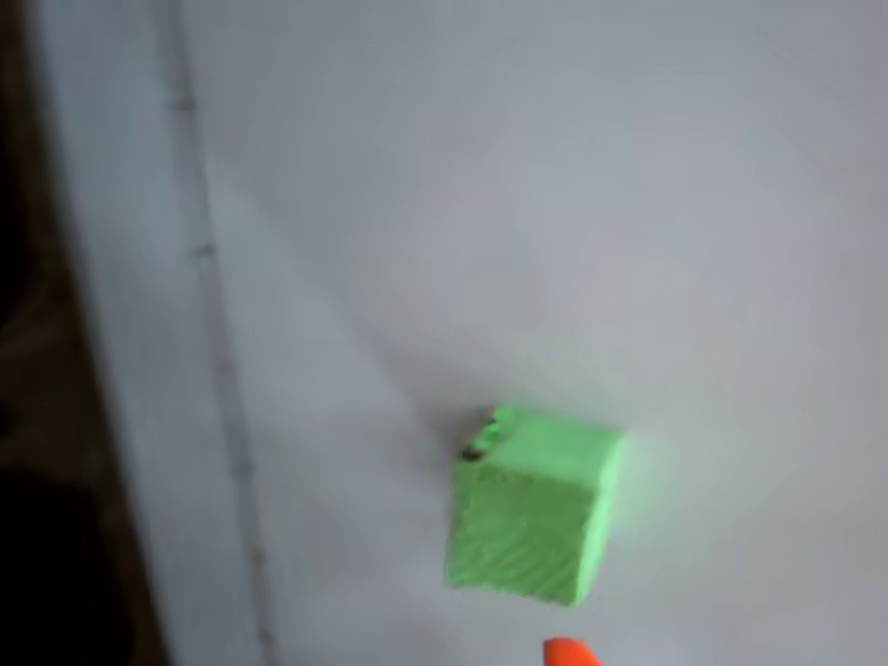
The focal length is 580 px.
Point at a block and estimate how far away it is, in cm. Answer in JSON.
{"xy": [537, 507], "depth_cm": 11.5}
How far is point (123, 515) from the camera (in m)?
0.198
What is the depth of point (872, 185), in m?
0.099
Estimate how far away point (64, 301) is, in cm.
17.1
